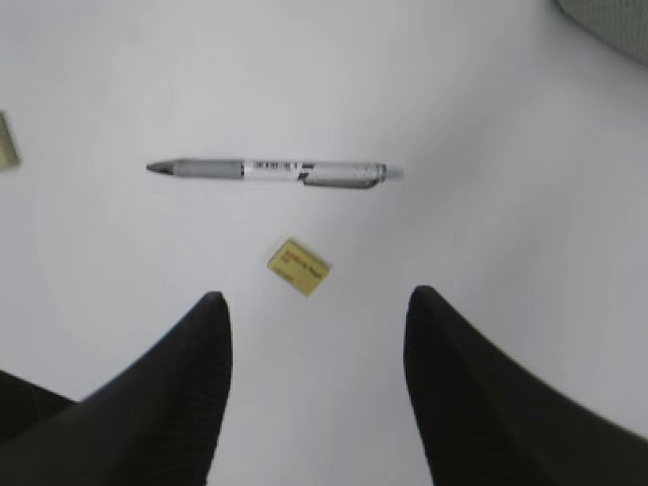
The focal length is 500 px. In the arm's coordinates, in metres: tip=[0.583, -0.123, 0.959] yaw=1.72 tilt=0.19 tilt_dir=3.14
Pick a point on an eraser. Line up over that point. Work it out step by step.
Eraser: pixel (301, 267)
Spot straight below the gripper: (306, 194)
Error right in the image ~ -0.004 m
Error up in the image ~ -0.044 m
Image right, in the arm's axes = (cos(yaw), sin(yaw)) = (cos(1.72), sin(1.72)) = (-0.149, 0.989)
Image up, in the arm's axes = (-sin(yaw), cos(yaw)) = (-0.989, -0.149)
Move = error right * image right + error up * image up = -0.004 * (-0.149, 0.989) + (-0.044) * (-0.989, -0.149) = (0.044, 0.003) m
Goal = tip + move = (0.583, -0.123) + (0.044, 0.003) = (0.627, -0.120) m
Length of the move = sqrt(0.044**2 + 0.003**2) = 0.044 m
Lined up already (within 0.02 m)? 0.044 >= 0.02, so no
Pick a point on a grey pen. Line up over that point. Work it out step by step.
Grey pen: pixel (274, 170)
Spot straight below the gripper: (306, 194)
Error right in the image ~ -0.018 m
Error up in the image ~ 0.015 m
Image right, in the arm's axes = (cos(yaw), sin(yaw)) = (cos(1.72), sin(1.72)) = (-0.149, 0.989)
Image up, in the arm's axes = (-sin(yaw), cos(yaw)) = (-0.989, -0.149)
Move = error right * image right + error up * image up = -0.018 * (-0.149, 0.989) + 0.015 * (-0.989, -0.149) = (-0.012, -0.020) m
Goal = tip + move = (0.583, -0.123) + (-0.012, -0.020) = (0.571, -0.143) m
Length of the move = sqrt((-0.012)**2 + (-0.020)**2) = 0.023 m
Lined up already (within 0.02 m)? 0.023 >= 0.02, so no
